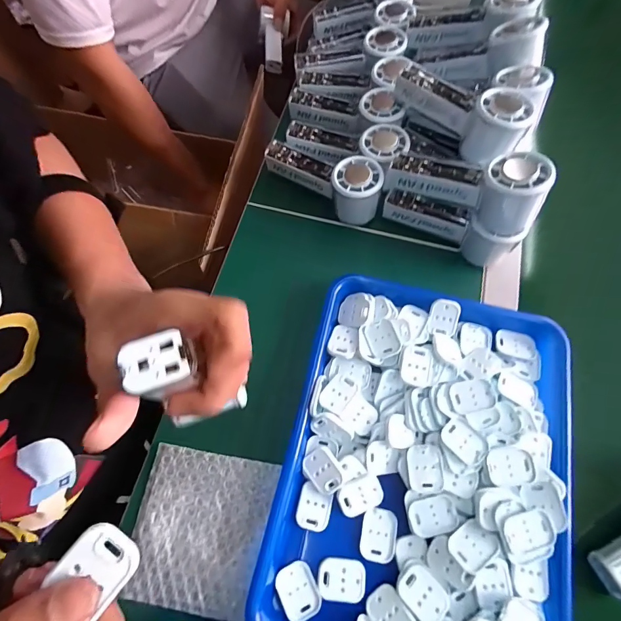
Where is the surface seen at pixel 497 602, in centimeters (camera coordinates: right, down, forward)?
(15.1, 23.5, 29.6)

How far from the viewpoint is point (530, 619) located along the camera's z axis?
28.7 cm

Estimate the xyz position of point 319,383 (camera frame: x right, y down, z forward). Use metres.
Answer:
(0.009, 0.070, 0.355)

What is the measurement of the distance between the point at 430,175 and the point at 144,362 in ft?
1.07

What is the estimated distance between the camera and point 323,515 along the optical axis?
0.33 metres

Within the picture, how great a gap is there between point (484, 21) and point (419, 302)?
0.35 metres

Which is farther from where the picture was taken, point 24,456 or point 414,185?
point 414,185

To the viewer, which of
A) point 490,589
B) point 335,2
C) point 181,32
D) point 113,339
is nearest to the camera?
point 113,339

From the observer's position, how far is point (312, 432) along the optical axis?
34.7 centimetres

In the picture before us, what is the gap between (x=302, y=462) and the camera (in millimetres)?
340

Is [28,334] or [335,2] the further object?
[335,2]

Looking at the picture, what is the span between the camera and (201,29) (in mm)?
779

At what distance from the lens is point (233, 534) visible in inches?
13.02

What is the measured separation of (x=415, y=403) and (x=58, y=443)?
1.015 ft

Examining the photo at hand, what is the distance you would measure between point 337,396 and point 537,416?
0.19m

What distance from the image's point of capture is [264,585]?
30.7 cm

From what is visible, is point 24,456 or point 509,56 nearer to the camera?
point 24,456

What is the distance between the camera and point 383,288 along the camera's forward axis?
0.40m

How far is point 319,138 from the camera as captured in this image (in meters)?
0.46

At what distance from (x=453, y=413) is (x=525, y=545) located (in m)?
0.11

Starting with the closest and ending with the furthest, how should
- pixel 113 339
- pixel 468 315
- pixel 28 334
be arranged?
pixel 113 339
pixel 28 334
pixel 468 315

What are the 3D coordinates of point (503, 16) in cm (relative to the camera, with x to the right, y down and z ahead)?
(22.2, -33.8, 42.2)

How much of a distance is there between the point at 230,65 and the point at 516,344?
85.5cm
